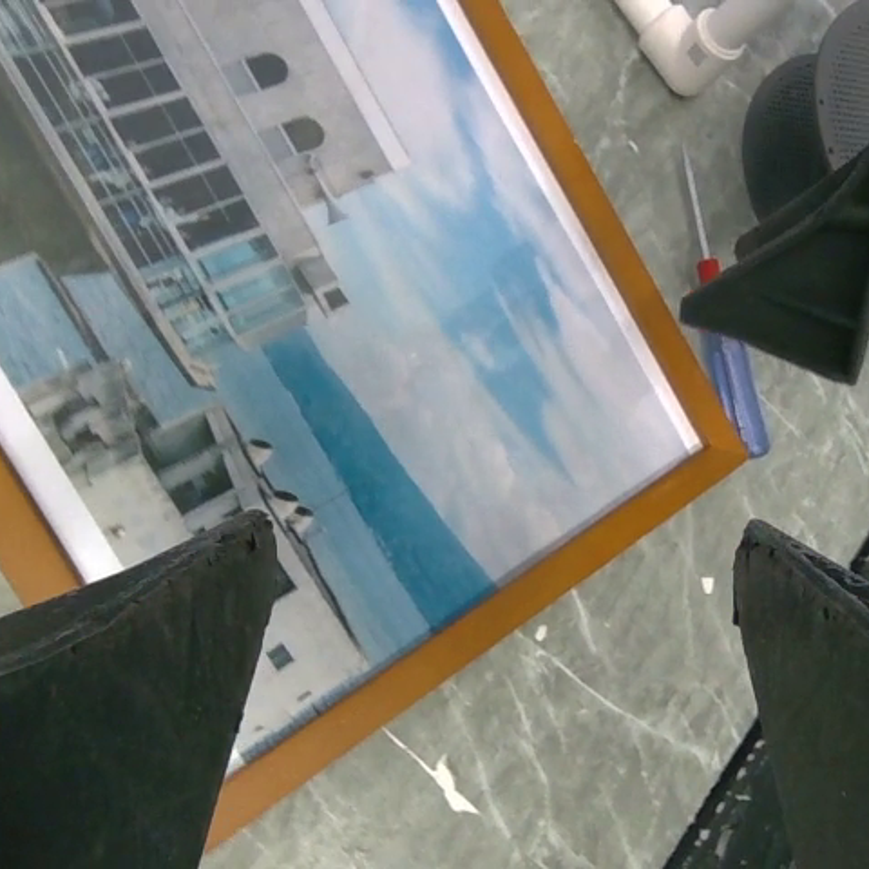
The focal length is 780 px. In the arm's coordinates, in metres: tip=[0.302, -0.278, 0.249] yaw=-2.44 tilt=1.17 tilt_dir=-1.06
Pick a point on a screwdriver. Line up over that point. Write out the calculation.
Screwdriver: pixel (732, 379)
Where the gripper would land: (320, 584)
Gap right in the image ≈ 0.226 m
Gap up in the image ≈ 0.126 m
Image right, in the arm's axes = (cos(yaw), sin(yaw)) = (cos(-2.44), sin(-2.44)) = (-0.764, -0.645)
Image up, in the arm's axes = (-sin(yaw), cos(yaw)) = (0.645, -0.764)
Move = gap right · image right + gap up · image up = 0.226 · (-0.764, -0.645) + 0.126 · (0.645, -0.764) = (-0.091, -0.242) m
Goal = tip + move = (0.302, -0.278) + (-0.091, -0.242) = (0.211, -0.520) m
Length of the move = √((-0.091)² + (-0.242)²) = 0.259 m
Lined up already (within 0.02 m)? 0.259 ≥ 0.02, so no
